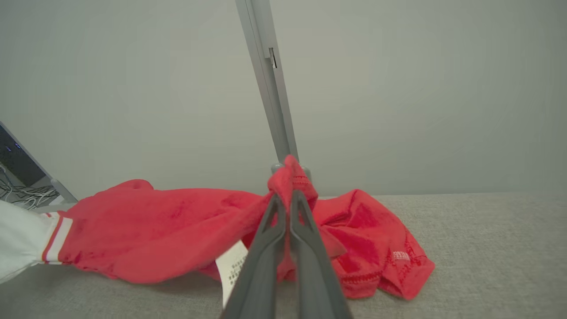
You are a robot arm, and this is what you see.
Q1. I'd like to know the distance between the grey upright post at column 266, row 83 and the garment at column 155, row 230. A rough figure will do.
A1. About 37 centimeters apart.

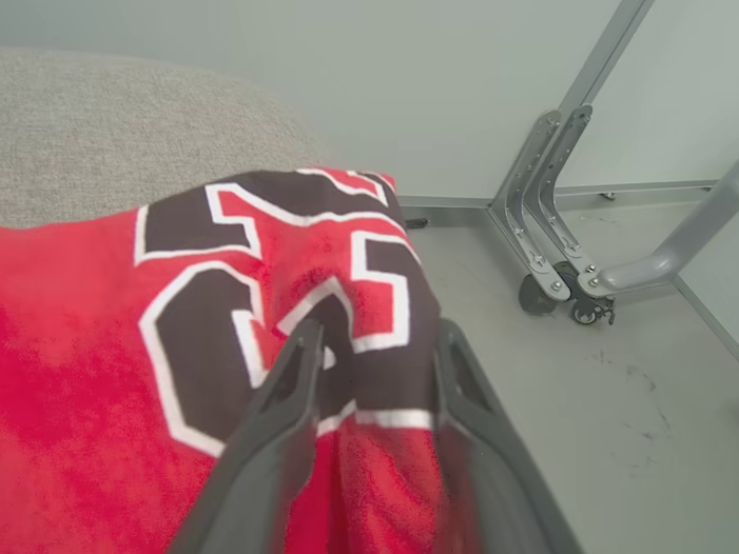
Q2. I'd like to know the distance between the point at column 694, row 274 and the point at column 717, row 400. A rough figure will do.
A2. About 28 centimeters apart.

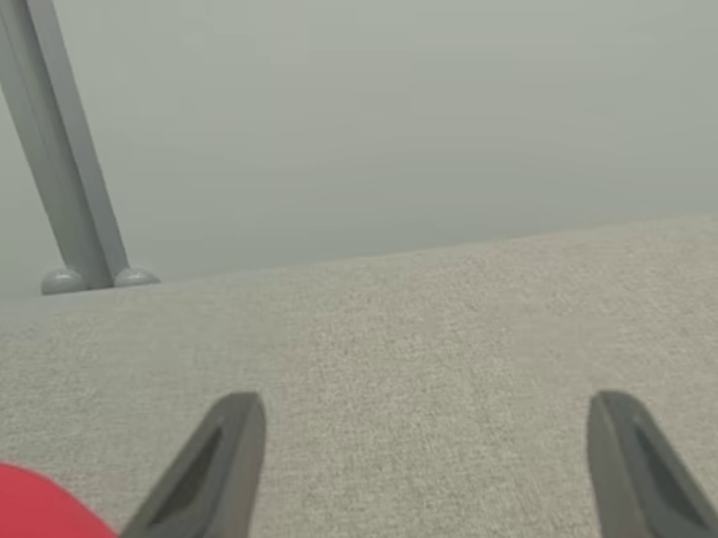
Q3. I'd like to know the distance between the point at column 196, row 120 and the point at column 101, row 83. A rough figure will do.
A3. About 8 centimeters apart.

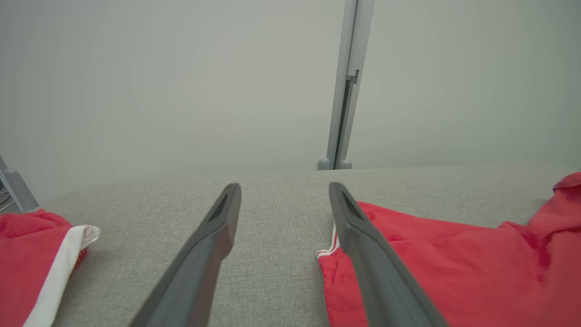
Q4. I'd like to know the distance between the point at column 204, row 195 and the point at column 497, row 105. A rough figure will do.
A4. About 88 centimeters apart.

